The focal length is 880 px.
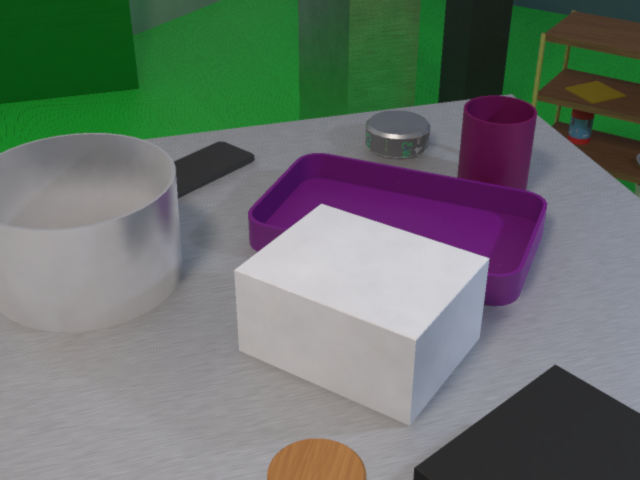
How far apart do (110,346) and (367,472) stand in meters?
0.279

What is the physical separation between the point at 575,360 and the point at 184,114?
105.60 inches

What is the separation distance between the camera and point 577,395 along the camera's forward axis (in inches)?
26.87

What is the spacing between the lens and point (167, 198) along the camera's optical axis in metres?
0.839

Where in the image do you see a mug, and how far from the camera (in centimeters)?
[495,142], 100.1 centimeters

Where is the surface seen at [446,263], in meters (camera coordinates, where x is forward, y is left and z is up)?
(0.773, -0.111, -0.021)

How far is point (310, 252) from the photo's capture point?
0.788m

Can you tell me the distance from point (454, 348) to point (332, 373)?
110 millimetres

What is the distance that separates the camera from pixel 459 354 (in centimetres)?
79.0

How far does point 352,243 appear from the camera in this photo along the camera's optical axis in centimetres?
80.0

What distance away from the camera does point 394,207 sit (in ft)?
3.384

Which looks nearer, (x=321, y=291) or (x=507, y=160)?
(x=321, y=291)

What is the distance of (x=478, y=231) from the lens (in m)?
0.986

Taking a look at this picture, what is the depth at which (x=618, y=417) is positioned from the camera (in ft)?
2.172

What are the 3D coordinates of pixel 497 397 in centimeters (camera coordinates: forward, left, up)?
(76.0, -15.3, -13.6)

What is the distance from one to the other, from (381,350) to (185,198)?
16.88 inches

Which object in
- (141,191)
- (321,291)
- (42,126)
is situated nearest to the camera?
(321,291)

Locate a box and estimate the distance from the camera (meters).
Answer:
[361, 309], 0.716 meters

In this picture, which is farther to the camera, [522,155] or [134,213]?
[522,155]
